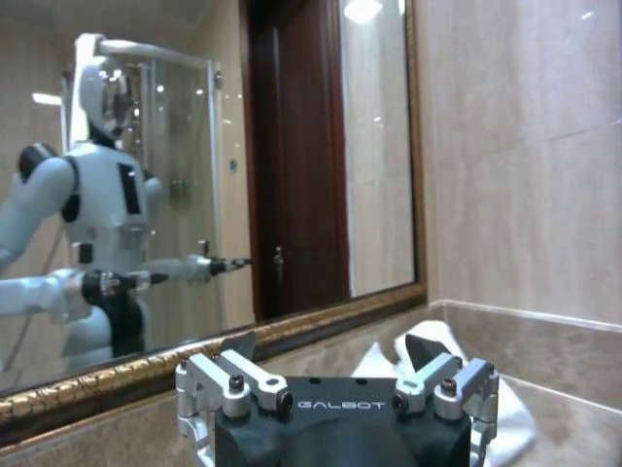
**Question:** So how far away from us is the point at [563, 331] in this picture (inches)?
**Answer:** 25.4 inches.

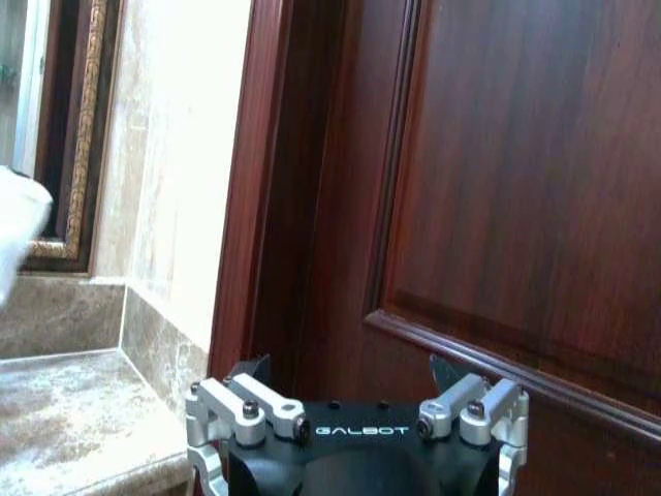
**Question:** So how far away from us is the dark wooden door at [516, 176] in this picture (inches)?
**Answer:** 14.2 inches.

